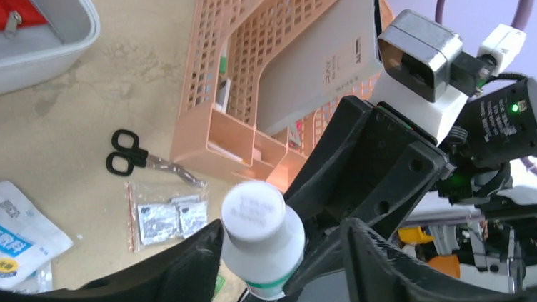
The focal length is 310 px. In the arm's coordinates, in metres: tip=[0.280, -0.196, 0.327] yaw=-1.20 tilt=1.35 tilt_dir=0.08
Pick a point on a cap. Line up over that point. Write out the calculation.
Cap: at (252, 212)
Where the gripper would land: (286, 225)
Error right in the picture: about -0.023 m
Error up in the picture: about 0.001 m
Picture right, in the arm's axes = (cos(yaw), sin(yaw)) = (cos(-1.20), sin(-1.20)) = (0.362, -0.932)
Picture up, in the arm's axes = (-sin(yaw), cos(yaw)) = (0.932, 0.362)
Move = error right * picture right + error up * picture up = -0.023 * (0.362, -0.932) + 0.001 * (0.932, 0.362) = (-0.007, 0.022) m
Target = tip + move = (0.280, -0.196) + (-0.007, 0.022) = (0.273, -0.174) m
Length of the move = sqrt((-0.007)^2 + 0.022^2) = 0.023 m
Lined up before moving (within 0.02 m)? 0.023 >= 0.02, so no
